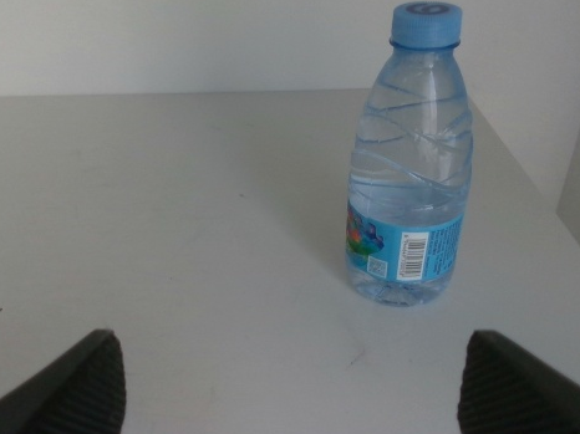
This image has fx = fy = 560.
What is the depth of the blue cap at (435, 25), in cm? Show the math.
True size ≈ 3.1 cm
Edge pixels: (392, 25), (461, 25)
Size in pixels = 461 - 392 = 69 px
Depth = focal length * true size / size in pixels = 560 * 3.1 / 69 = 25.2 cm
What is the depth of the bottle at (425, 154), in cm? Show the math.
True size ≈ 6.1 cm
Edge pixels: (355, 147), (471, 159)
Size in pixels = sqrt((471 - 355)^2 + (159 - 147)^2) = 117 px
Depth = focal length * true size / size in pixels = 560 * 6.1 / 117 = 29.2 cm
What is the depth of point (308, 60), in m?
0.605
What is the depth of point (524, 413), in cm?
9.3
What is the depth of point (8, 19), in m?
0.576
